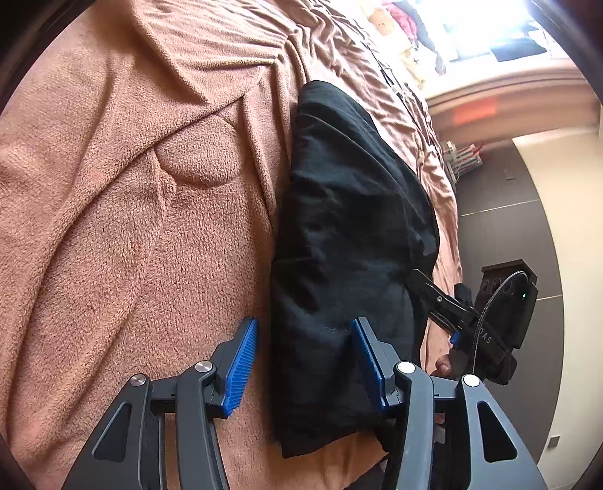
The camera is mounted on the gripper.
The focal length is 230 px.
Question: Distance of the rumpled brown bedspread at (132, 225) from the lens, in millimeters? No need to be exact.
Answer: 82

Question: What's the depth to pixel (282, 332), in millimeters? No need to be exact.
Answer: 119

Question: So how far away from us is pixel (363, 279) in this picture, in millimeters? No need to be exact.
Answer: 147

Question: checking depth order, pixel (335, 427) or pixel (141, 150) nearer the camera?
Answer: pixel (141, 150)

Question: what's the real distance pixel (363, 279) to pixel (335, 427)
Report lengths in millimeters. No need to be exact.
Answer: 99

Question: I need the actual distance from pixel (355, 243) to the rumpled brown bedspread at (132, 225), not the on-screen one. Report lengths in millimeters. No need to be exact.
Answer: 130

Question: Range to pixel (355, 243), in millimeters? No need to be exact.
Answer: 149

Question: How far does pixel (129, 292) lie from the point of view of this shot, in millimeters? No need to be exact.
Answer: 76

